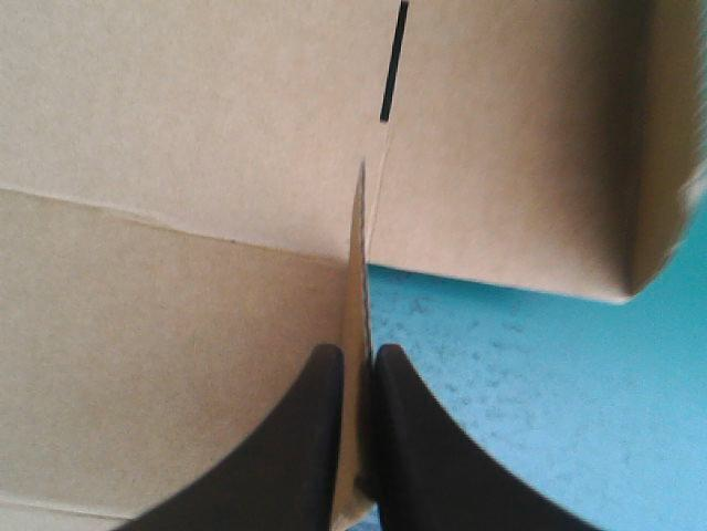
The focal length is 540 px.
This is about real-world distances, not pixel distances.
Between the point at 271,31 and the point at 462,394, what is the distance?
0.585ft

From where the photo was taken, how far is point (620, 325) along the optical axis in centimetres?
25.5

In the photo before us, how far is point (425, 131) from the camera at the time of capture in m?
0.251

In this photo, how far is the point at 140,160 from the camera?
220 mm

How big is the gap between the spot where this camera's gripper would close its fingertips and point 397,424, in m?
0.037

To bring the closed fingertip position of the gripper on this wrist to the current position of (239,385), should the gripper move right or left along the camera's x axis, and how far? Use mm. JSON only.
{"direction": "left", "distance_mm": 44}

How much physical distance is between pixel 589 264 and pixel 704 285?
65 millimetres

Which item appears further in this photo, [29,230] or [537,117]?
[537,117]

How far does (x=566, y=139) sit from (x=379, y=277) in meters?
0.117

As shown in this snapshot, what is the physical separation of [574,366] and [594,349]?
0.013 meters

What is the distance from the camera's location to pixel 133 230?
213 mm

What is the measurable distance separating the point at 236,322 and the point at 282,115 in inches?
3.56

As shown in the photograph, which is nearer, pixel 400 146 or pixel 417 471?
pixel 417 471

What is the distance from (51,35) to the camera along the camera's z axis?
8.79 inches

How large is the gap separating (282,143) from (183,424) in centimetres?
11.8

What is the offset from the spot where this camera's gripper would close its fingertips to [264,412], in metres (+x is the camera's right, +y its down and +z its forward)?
(-0.035, 0.033, 0.086)

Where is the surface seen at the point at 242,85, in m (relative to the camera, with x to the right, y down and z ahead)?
(-0.047, -0.066, 0.236)

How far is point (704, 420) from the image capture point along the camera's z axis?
255 mm

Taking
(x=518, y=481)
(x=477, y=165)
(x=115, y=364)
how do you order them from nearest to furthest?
(x=518, y=481) → (x=115, y=364) → (x=477, y=165)

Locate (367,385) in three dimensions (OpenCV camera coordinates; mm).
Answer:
(3, 28, 106)

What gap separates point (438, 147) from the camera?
25.1cm

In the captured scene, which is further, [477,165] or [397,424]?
[477,165]

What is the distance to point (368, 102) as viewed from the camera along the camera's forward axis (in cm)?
24.8

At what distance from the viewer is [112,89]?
0.224 m

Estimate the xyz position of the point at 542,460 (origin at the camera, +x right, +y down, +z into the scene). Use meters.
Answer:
(0.081, 0.093, 0.233)

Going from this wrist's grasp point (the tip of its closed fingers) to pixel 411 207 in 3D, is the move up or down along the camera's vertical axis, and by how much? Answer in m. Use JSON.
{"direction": "up", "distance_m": 0.047}

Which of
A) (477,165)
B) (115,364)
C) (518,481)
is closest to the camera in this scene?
(518,481)
